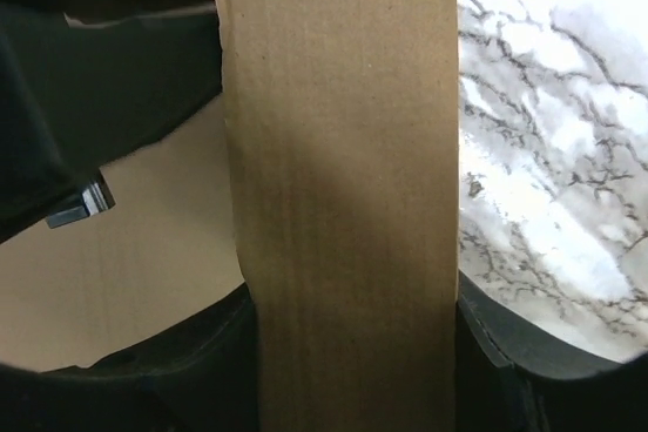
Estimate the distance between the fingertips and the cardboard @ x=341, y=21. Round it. about 8 cm
